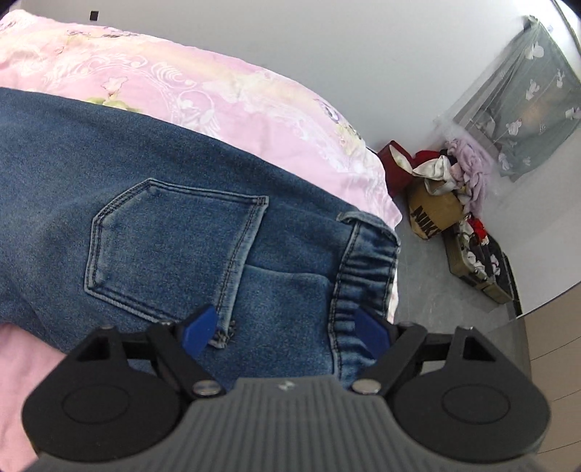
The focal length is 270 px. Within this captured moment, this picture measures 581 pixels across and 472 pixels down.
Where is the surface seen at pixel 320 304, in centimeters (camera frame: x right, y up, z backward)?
(2.4, -4.2, -18.6)

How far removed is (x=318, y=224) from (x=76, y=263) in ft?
0.68

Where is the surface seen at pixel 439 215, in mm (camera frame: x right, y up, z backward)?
(926, 170, -1460)

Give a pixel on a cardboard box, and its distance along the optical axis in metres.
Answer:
(432,214), 1.478 metres

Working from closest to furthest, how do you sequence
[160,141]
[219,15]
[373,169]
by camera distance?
[160,141] → [373,169] → [219,15]

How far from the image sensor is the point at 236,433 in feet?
0.14

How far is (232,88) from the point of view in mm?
401

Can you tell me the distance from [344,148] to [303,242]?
28.1cm

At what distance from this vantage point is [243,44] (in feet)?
4.13

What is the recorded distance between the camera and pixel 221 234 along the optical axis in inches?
8.93

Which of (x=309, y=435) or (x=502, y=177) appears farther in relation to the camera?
(x=502, y=177)

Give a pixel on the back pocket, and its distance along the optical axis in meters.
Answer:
(174, 247), 0.216 meters

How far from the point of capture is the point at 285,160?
328 mm

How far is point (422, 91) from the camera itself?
1294 mm

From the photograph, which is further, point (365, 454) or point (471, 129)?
point (471, 129)

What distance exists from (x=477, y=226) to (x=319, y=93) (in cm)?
143.7

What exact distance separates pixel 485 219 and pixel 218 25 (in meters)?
2.40

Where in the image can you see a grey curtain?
(523, 109)

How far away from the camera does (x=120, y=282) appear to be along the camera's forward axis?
0.19 m

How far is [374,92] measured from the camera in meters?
1.38
